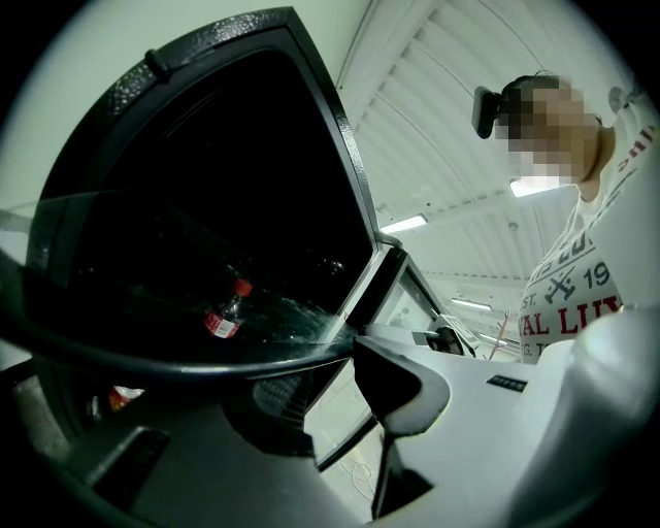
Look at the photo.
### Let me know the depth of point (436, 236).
Roughly 8.4 ft from the viewpoint.

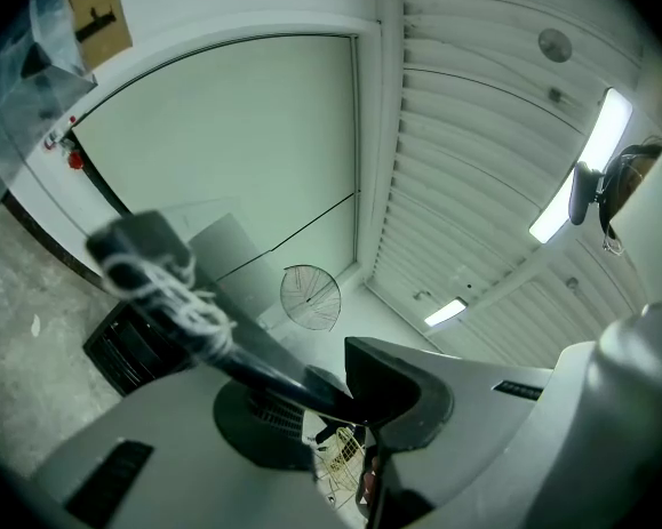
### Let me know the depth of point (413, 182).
Roughly 5.7 ft from the viewpoint.

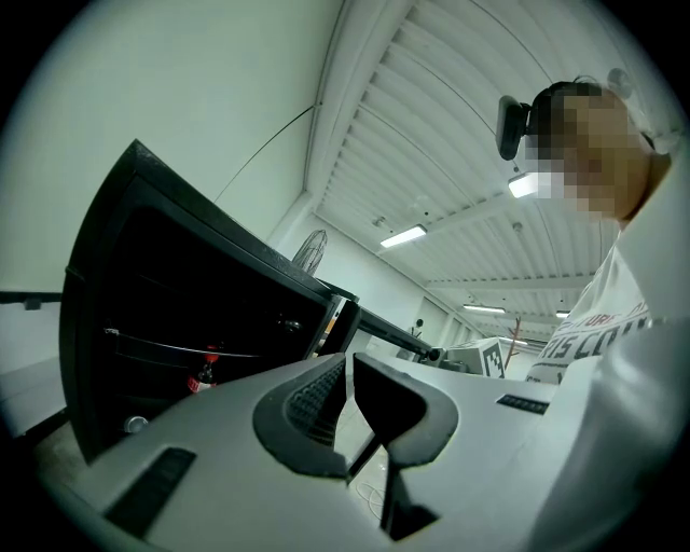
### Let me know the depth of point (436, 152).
Roughly 4.3 ft from the viewpoint.

